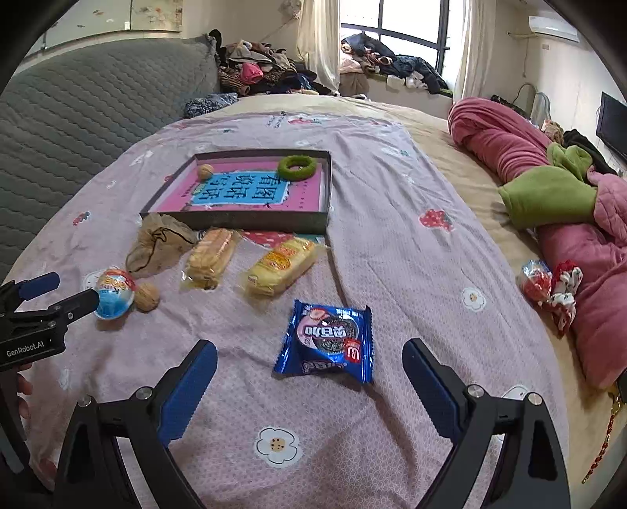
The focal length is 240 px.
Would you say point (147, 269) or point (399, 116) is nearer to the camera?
point (147, 269)

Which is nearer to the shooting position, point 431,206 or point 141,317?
point 141,317

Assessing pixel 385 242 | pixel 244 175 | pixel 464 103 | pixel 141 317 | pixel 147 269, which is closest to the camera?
pixel 141 317

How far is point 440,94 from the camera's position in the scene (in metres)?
1.905

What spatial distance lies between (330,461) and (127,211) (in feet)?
1.648

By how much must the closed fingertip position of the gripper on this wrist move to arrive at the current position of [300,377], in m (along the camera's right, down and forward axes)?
(-0.010, 0.049, 0.056)

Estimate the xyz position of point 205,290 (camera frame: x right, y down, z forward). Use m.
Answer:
(-0.115, 0.018, 0.244)

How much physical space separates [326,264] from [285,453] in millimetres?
199

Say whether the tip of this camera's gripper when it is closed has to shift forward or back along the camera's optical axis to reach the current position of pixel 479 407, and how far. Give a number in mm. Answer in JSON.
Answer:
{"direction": "back", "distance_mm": 74}

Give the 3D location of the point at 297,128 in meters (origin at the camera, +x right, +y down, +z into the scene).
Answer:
(-0.041, -0.429, 0.618)

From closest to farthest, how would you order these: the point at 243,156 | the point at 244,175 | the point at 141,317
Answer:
1. the point at 141,317
2. the point at 244,175
3. the point at 243,156

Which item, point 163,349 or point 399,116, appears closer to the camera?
point 163,349

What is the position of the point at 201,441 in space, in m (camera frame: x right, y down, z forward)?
(-0.086, 0.131, 0.139)

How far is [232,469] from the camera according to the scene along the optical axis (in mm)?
129

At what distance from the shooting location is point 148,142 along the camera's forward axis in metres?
0.610

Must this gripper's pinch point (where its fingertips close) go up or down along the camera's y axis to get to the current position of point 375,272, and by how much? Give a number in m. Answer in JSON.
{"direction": "up", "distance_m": 0.038}

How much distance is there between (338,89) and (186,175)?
2.379 metres

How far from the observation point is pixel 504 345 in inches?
7.57

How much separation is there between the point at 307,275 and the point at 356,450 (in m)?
0.181

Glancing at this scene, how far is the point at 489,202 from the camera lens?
0.434 meters

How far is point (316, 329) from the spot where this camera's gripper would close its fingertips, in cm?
6.4

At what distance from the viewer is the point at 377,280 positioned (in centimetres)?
25.8

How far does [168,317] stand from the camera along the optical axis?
0.710 feet

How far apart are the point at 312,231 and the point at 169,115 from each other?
1160 mm

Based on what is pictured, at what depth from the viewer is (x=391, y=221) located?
336 mm

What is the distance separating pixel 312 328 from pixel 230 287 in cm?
10.8

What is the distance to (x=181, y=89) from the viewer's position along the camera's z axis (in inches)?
34.59
